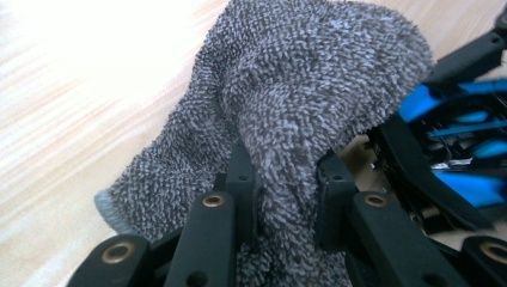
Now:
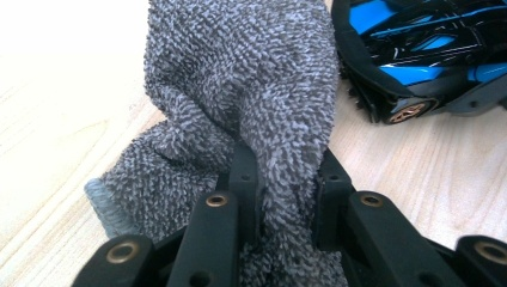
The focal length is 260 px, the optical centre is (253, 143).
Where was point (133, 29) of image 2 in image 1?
hidden
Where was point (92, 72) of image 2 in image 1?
[170, 98]
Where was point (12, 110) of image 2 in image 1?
[99, 126]
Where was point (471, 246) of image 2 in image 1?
on the gripper
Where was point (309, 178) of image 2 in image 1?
moved
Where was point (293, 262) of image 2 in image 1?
moved
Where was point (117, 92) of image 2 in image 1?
hidden
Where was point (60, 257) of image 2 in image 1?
hidden
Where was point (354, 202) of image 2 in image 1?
on the gripper
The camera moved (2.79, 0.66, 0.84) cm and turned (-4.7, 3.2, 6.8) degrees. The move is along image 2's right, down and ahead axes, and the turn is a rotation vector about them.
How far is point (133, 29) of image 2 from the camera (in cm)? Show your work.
Same point in image 1: hidden, so can't triangulate
Depth ~ 16.0 cm
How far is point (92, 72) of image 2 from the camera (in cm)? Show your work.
Same point in image 1: (170, 98)
Lens distortion: small
Without the rotation = (170, 98) rotated by (4.7, -3.2, -6.8) degrees = (146, 86)
Disparity in x = 146 - 92 = 54 px
Pixels from centre = 146 - 253 = -107 px
Depth = (focal length * move right - pixels from centre * move ahead) / disparity = (260 * 2.79 - (-107) * 0.84) / 54 = (725.4 - (-89.88)) / 54 = 815.28 / 54 = 15.1 cm
